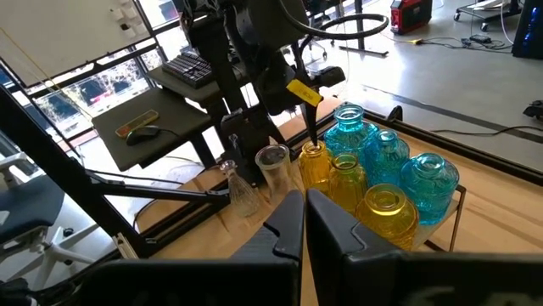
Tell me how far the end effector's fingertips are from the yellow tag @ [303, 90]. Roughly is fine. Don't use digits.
twenty-five centimetres
